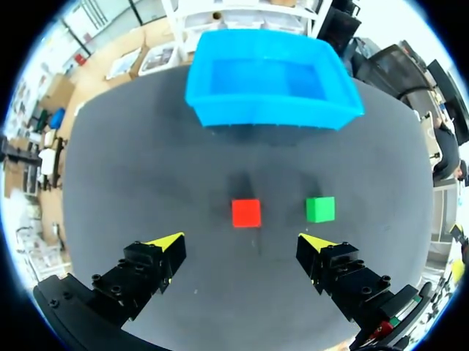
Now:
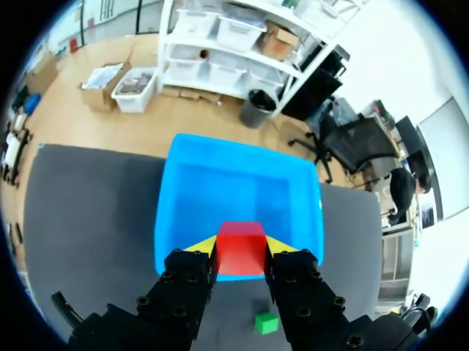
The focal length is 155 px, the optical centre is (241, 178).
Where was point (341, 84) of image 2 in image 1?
[360, 23]
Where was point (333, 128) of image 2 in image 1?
[363, 60]
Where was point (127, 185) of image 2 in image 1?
[167, 85]
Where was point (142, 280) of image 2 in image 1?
[175, 155]
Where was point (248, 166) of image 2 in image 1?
[271, 51]
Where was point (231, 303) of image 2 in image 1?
[275, 176]
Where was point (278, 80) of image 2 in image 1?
[297, 25]
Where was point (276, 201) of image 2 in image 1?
[306, 80]
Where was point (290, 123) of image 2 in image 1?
hidden
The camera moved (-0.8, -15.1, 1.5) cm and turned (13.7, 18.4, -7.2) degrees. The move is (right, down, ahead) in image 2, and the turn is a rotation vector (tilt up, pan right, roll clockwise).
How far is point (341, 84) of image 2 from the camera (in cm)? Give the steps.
Same point in image 1: (360, 23)
Lens distortion: too large to triangulate
Estimated depth: about 102.4 cm
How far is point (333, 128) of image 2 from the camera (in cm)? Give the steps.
Same point in image 1: (363, 60)
Lens distortion: too large to triangulate
Estimated depth: about 92.7 cm
